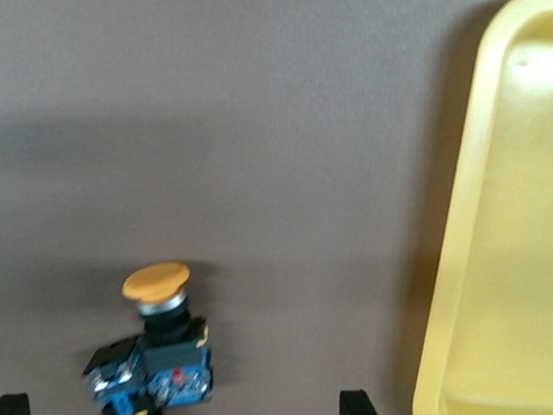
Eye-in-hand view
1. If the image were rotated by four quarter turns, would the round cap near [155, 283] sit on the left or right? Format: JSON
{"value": "left"}
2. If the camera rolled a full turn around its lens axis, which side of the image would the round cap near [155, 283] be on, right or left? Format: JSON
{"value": "left"}
